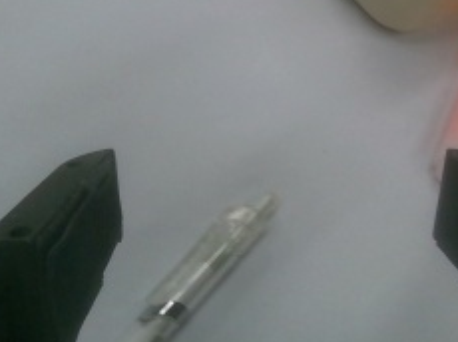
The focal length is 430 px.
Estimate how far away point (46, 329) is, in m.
0.066
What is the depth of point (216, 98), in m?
0.197
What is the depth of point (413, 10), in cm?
21.0
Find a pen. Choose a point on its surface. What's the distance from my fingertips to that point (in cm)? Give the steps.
Where the fingertips would meet: pixel (274, 171), depth ≈ 11.2 cm
Pen: pixel (233, 233), depth ≈ 16.4 cm
Forward = object depth − fingertip depth = 16.4 − 11.2 = 5.2 cm
Right of the fingertips ≈ -1.1 cm
Down from the fingertips ≈ 2.7 cm
Distance = √(forward² + right² + down²) = √(5.2² + (-1.1)² + 2.7²) = 6.0 cm
